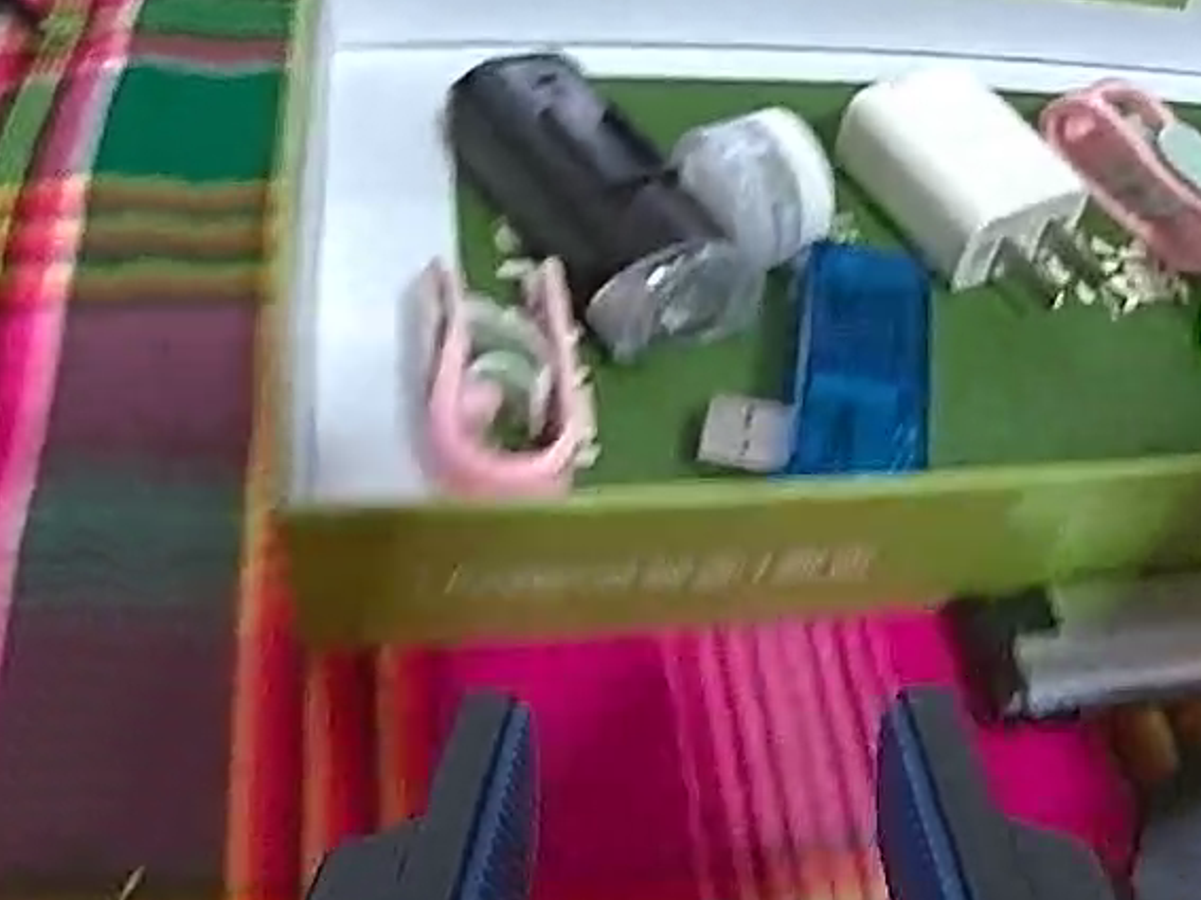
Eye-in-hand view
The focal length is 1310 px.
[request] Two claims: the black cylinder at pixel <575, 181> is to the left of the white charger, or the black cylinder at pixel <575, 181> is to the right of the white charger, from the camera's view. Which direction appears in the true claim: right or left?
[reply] Left.
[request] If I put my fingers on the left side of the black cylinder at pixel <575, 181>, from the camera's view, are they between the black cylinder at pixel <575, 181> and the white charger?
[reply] No.
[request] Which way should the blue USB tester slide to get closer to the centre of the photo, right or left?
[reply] Left.
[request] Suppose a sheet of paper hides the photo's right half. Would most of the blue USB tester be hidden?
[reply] Yes.
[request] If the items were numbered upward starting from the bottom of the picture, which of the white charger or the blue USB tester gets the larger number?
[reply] The white charger.
